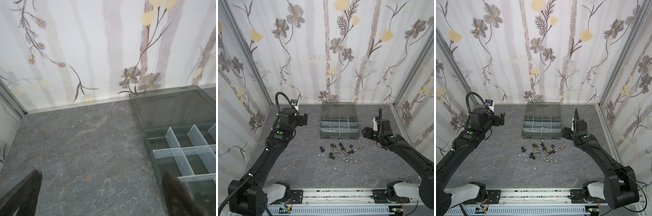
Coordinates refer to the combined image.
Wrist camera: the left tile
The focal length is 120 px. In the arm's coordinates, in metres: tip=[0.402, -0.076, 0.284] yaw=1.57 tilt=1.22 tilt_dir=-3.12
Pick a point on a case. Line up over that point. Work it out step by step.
Case: pixel (148, 142)
Where the gripper would land: (108, 209)
Offset right in the image ≈ 0.124 m
Offset up in the image ≈ 0.137 m
Image right, in the arm's axes = (cos(yaw), sin(yaw)) = (cos(1.57), sin(1.57)) = (0.001, 1.000)
Image up, in the arm's axes = (-sin(yaw), cos(yaw)) = (-1.000, 0.001)
Move = offset right * image right + offset up * image up = 0.124 * (0.001, 1.000) + 0.137 * (-1.000, 0.001) = (-0.137, 0.124) m
New position = tip + move = (0.402, -0.076) + (-0.137, 0.124) = (0.265, 0.048) m
Distance to move = sqrt((-0.137)^2 + 0.124^2) = 0.185 m
Lined up before the move (within 0.02 m)? 0.185 >= 0.02, so no
